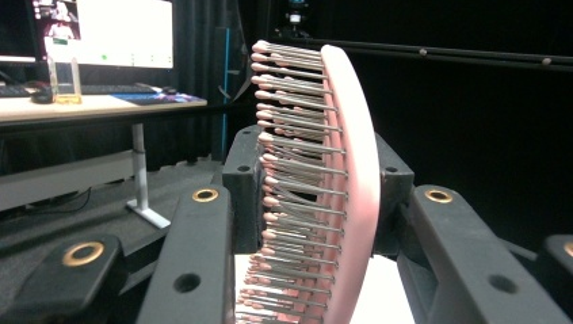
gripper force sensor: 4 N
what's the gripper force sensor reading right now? the gripper force sensor reads 4 N.
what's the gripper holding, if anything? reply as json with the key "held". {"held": "pink hairbrush"}
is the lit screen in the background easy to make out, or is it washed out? it's mostly washed out, with a big bright white area.
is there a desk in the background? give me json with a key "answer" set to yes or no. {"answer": "yes"}
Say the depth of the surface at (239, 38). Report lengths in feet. 7
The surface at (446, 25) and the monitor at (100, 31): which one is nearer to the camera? surface at (446, 25)
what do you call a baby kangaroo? a baby kangaroo is called a joey.
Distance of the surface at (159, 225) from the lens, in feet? 5
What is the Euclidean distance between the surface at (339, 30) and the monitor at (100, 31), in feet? 3
